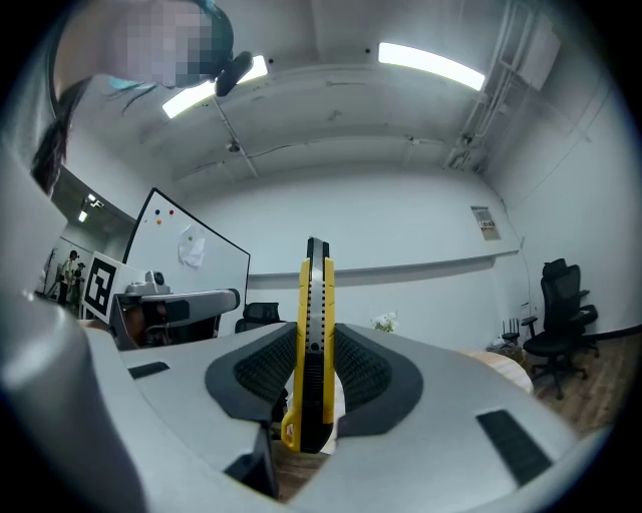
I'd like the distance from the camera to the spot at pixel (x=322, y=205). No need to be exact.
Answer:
It's roughly 187 cm from the lens.
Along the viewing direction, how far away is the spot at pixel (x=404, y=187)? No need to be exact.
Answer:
It's 183 cm away.
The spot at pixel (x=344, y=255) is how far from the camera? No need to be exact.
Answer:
Maybe 160 cm.
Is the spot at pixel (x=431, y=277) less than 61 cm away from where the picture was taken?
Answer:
No.
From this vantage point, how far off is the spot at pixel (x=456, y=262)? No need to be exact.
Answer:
The depth is 150 cm.
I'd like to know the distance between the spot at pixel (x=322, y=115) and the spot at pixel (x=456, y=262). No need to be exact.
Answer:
roughly 256 cm
